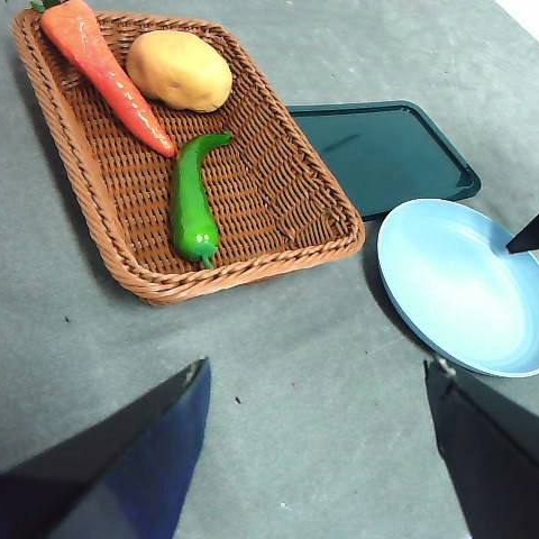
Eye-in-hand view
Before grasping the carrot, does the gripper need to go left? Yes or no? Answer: yes
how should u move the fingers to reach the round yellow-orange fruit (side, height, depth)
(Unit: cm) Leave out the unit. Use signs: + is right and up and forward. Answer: -11.8, 8.0, 35.0
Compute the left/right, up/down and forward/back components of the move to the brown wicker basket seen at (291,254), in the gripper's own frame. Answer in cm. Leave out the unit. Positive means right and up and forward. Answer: -2.0, -4.1, 21.8
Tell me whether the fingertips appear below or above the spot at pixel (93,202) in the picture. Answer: below
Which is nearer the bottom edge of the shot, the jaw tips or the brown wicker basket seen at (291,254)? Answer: the jaw tips
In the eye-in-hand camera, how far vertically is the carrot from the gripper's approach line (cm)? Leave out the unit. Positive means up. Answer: 7.4
